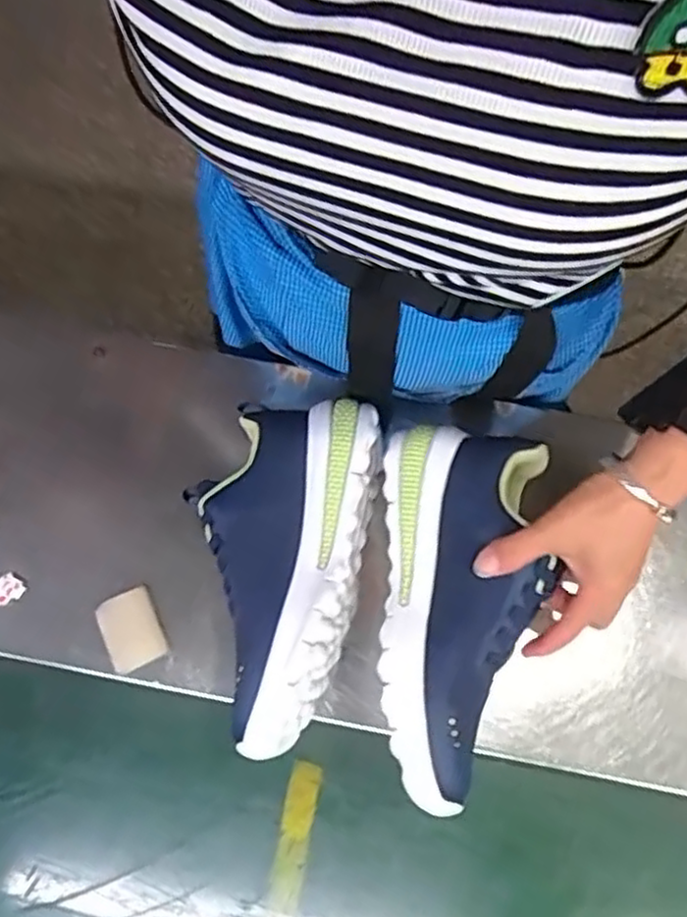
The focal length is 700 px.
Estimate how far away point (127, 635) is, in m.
0.521
